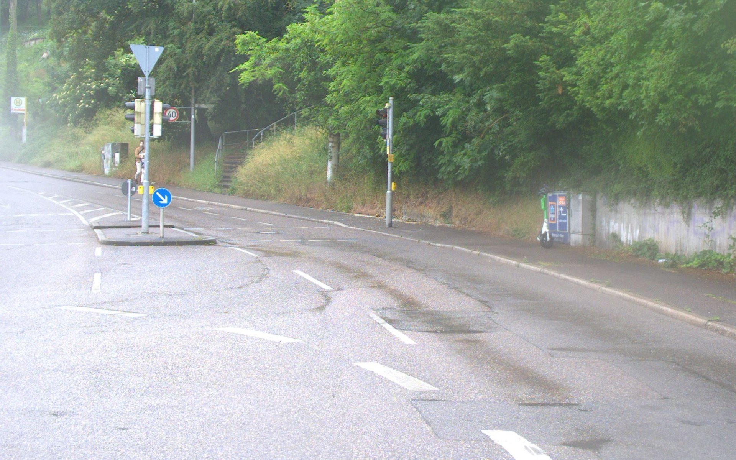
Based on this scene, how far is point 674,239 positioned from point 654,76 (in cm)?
421

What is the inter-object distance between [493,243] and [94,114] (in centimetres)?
4411

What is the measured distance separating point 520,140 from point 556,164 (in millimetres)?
1546

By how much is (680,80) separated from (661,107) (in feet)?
2.50

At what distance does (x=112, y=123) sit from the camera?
6699 cm

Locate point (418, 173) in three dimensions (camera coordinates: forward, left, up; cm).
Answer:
(3819, -153, 149)

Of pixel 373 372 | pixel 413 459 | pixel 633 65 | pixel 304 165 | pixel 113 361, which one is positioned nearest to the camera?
pixel 413 459

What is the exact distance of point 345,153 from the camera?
42.2m

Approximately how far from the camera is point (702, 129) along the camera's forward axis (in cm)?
2156

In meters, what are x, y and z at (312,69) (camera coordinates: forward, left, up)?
(41.25, 1.68, 4.85)

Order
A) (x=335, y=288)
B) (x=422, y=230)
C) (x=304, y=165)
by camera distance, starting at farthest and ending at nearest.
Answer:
(x=304, y=165)
(x=422, y=230)
(x=335, y=288)

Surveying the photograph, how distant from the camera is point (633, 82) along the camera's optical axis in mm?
20744

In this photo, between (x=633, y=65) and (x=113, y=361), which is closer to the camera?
(x=113, y=361)

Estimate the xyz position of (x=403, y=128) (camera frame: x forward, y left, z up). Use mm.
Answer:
(33622, -972, 2473)

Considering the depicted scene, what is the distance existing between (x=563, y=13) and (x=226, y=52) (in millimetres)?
26656

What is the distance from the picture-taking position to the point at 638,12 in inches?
811

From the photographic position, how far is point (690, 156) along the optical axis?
71.8 feet

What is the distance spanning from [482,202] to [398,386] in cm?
2373

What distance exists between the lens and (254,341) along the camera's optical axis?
42.8ft

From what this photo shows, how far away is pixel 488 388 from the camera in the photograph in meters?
10.4

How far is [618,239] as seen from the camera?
25959 mm

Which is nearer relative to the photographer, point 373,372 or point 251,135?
point 373,372
